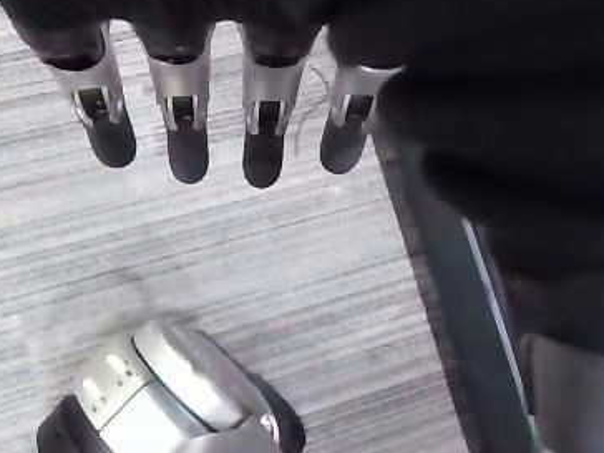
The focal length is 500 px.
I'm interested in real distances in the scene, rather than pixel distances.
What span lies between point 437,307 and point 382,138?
217 millimetres

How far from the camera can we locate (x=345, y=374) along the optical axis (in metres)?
0.57

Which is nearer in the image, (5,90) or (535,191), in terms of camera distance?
(535,191)

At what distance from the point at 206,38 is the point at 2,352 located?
1.634ft

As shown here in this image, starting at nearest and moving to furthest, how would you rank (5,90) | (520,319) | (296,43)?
(520,319), (296,43), (5,90)

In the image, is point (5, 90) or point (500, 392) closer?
point (500, 392)

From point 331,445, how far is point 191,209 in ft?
1.02

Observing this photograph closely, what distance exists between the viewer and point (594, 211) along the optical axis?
2.70 inches

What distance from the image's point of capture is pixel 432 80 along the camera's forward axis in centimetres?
7.3

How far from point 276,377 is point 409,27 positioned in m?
0.53

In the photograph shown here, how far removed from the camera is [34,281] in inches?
20.23

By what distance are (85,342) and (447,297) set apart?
1.341 feet

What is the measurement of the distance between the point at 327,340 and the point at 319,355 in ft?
0.07

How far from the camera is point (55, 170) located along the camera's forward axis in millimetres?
548

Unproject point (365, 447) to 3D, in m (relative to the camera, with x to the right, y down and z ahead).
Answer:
(0.074, 0.251, 0.558)

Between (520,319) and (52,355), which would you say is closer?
(520,319)

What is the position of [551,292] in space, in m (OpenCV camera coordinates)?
(0.037, 0.010, 0.079)

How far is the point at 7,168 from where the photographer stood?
0.53 metres

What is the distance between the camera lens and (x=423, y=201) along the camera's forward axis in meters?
0.60

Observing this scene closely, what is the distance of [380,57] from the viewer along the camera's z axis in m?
0.07

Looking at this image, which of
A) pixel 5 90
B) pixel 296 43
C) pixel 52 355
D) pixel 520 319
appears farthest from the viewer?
pixel 5 90

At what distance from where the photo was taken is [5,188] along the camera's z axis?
0.53 m

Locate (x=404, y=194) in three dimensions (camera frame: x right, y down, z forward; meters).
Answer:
(0.123, -0.036, 0.645)
